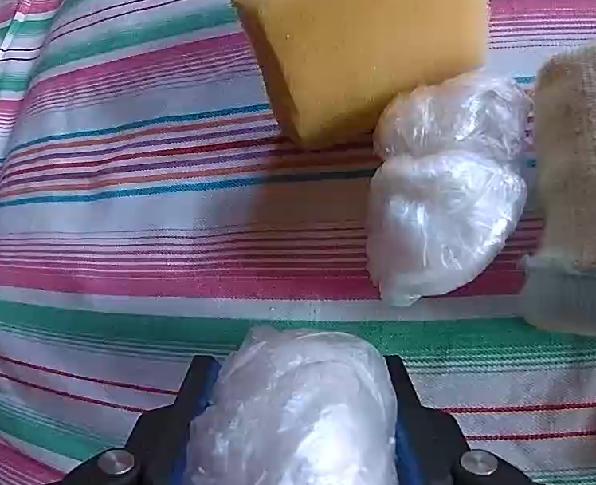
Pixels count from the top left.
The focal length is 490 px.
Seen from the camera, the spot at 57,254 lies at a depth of 0.18 m.
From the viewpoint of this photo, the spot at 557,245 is 0.10 m away.
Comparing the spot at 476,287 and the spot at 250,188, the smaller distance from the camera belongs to the spot at 476,287.
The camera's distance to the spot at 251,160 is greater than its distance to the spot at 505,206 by 0.07 m.
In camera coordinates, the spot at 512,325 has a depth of 0.12 m.
